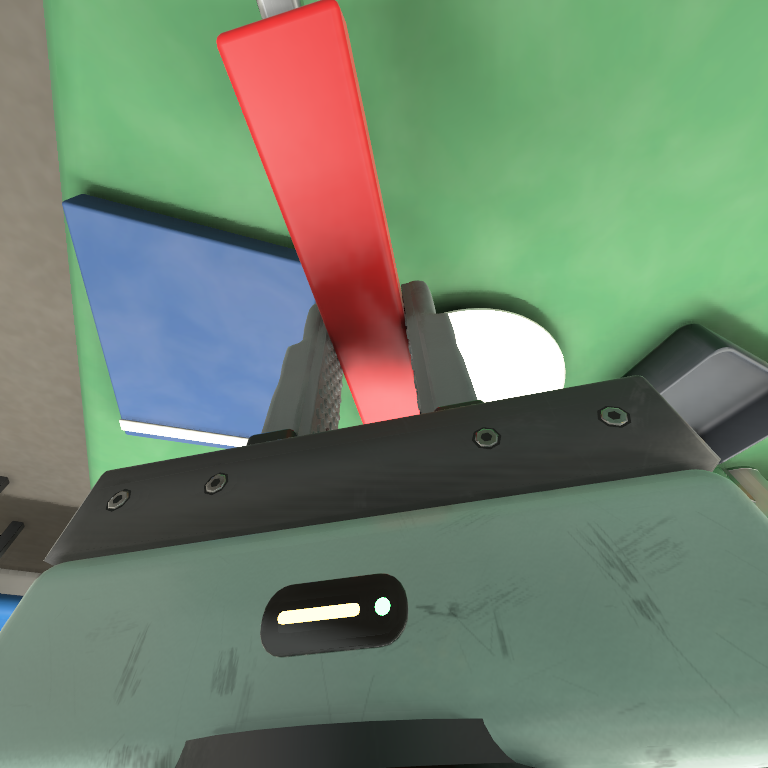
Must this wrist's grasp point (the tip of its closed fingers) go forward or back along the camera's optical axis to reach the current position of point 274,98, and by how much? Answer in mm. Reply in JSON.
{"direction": "back", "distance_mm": 68}

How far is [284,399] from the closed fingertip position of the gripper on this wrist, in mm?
64

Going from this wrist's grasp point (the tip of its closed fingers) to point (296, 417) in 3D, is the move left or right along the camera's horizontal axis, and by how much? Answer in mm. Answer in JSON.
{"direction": "left", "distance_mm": 18}

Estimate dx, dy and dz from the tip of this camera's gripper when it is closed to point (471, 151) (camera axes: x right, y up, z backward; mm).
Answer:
(50, 90, -32)

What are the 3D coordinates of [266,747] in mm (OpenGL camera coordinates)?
(-11, -34, -33)

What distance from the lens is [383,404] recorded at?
0.482ft

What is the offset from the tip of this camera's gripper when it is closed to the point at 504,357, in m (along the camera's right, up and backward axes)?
(0.095, -0.011, -0.113)

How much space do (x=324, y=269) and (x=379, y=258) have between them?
0.017m

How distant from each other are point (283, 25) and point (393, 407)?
0.381 ft

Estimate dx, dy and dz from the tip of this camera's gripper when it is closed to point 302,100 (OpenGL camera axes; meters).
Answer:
(-0.014, 0.036, 0.068)

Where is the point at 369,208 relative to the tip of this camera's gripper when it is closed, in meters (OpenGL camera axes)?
(0.001, 0.018, 0.052)

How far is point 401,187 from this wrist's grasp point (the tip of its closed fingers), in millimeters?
88

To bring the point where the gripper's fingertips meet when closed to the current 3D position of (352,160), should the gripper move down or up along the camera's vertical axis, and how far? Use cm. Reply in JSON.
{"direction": "up", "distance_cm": 2.7}

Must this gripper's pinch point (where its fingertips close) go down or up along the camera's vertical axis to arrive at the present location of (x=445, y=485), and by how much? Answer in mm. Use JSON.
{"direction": "down", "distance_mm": 46}

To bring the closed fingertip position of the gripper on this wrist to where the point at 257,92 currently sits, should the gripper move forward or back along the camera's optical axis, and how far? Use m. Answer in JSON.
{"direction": "back", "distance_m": 0.069}

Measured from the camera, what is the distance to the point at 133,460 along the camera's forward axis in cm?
33.4

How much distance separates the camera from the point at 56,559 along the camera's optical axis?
61mm

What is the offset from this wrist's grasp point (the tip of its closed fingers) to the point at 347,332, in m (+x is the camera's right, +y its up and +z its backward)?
(-0.008, -0.012, 0.026)

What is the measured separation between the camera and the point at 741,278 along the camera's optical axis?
0.233 metres
